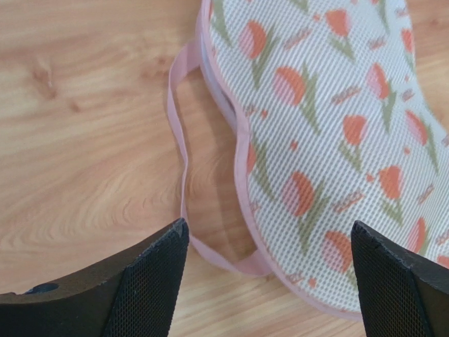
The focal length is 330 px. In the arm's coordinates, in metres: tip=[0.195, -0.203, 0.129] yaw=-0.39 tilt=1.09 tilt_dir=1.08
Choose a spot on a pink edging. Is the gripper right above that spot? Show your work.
Pink edging: at (203, 27)
Spot straight below the gripper: (241, 241)
Error right in the image ≈ -0.038 m
Error up in the image ≈ 0.151 m
Image right, in the arm's axes = (cos(yaw), sin(yaw)) = (cos(-0.39), sin(-0.39)) = (0.925, -0.380)
Image up, in the arm's axes = (-sin(yaw), cos(yaw)) = (0.380, 0.925)
Move = error right × image right + error up × image up = -0.038 × (0.925, -0.380) + 0.151 × (0.380, 0.925) = (0.022, 0.154) m
New position = tip + move = (0.195, -0.203) + (0.022, 0.154) = (0.217, -0.049) m
Distance to move = √(0.022² + 0.154²) = 0.156 m
Lined up (within 0.02 m)? 0.156 ≥ 0.02, so no
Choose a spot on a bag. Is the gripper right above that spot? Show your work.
Bag: at (348, 157)
Spot straight below the gripper: (241, 241)
Error right in the image ≈ 0.065 m
Error up in the image ≈ 0.055 m
Image right, in the arm's axes = (cos(yaw), sin(yaw)) = (cos(-0.39), sin(-0.39)) = (0.925, -0.380)
Image up, in the arm's axes = (-sin(yaw), cos(yaw)) = (0.380, 0.925)
Move = error right × image right + error up × image up = 0.065 × (0.925, -0.380) + 0.055 × (0.380, 0.925) = (0.081, 0.026) m
New position = tip + move = (0.195, -0.203) + (0.081, 0.026) = (0.276, -0.177) m
Distance to move = √(0.081² + 0.026²) = 0.085 m
Lined up (within 0.02 m)? 0.085 ≥ 0.02, so no
